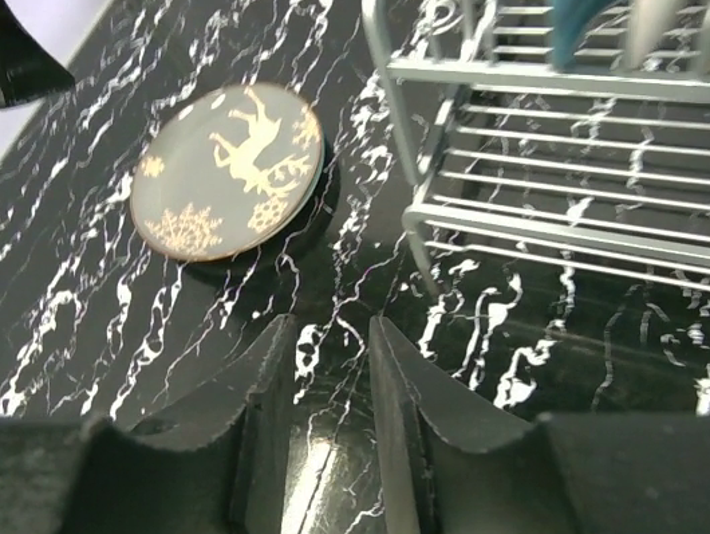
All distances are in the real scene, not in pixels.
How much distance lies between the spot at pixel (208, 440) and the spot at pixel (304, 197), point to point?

about 0.433 m

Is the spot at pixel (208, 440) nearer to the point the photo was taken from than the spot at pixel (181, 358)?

yes

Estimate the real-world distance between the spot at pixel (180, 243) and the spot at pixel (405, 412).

about 0.461 m

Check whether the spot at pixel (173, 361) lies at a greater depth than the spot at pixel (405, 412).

yes

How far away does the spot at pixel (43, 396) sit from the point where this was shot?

about 0.504 m

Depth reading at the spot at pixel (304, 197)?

about 0.487 m

